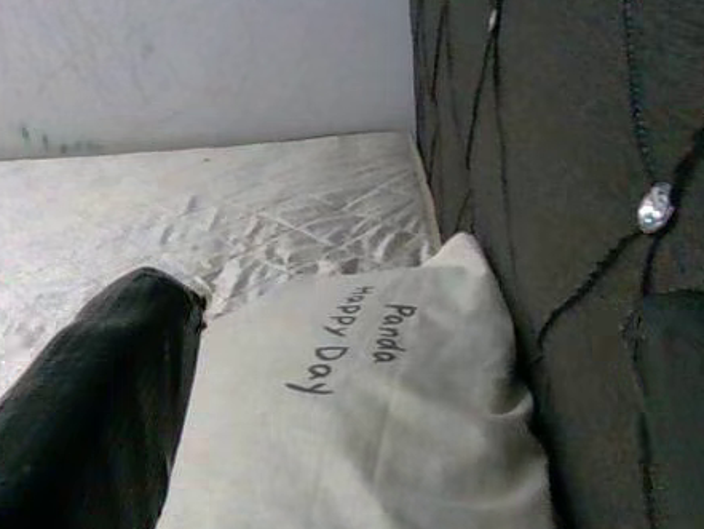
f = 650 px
<question>Give the 3D distance separating the spot at pixel (538, 515) and the spot at pixel (487, 449). In cm, please.</question>
<answer>About 4.5 cm.</answer>
<question>Depth of the spot at pixel (672, 200) from the viewer in cm?</question>
<answer>About 21.7 cm.</answer>
<question>Please determine how far apart the spot at pixel (283, 214) and the spot at pixel (476, 515) are. In cm, please.</question>
<answer>About 75.5 cm.</answer>
